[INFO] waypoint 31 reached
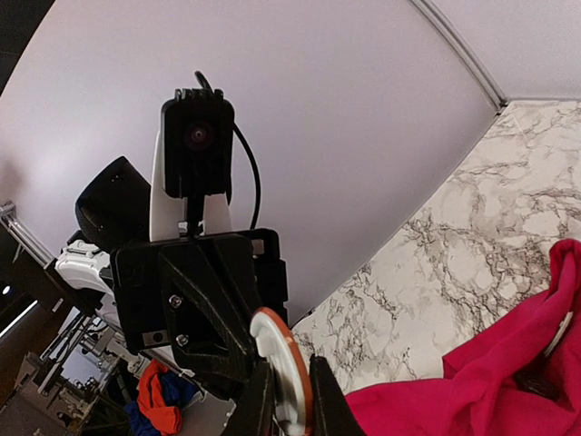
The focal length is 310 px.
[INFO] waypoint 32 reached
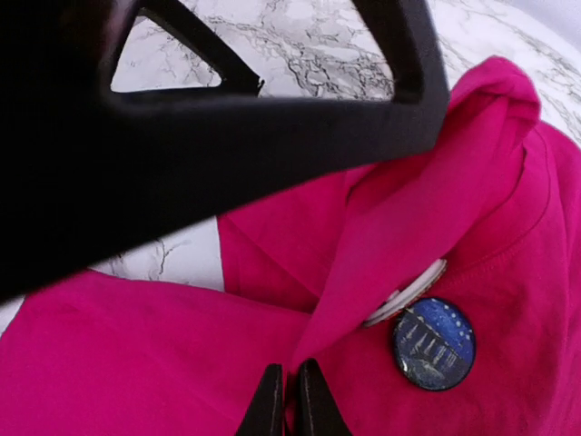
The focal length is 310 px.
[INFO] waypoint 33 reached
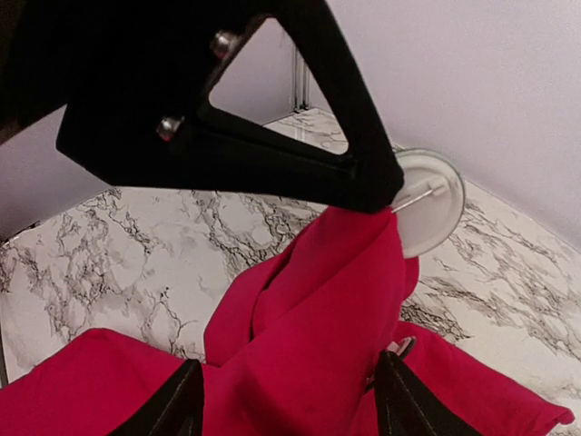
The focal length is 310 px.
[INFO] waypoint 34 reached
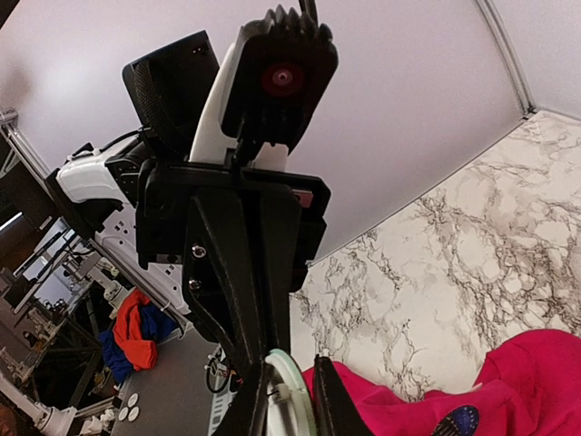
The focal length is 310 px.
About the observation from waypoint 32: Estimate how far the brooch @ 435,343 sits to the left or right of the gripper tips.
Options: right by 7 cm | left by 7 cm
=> right by 7 cm
